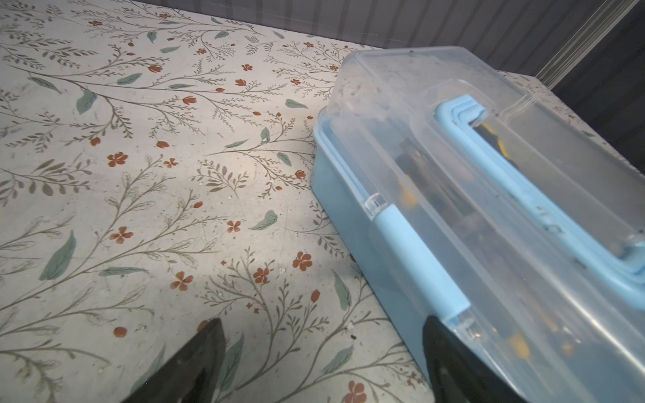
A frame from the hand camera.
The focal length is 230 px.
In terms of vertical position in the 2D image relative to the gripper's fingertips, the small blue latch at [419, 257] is further up.
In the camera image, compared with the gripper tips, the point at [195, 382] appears lower.
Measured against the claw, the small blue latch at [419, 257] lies right.
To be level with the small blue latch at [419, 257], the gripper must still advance 1 in.
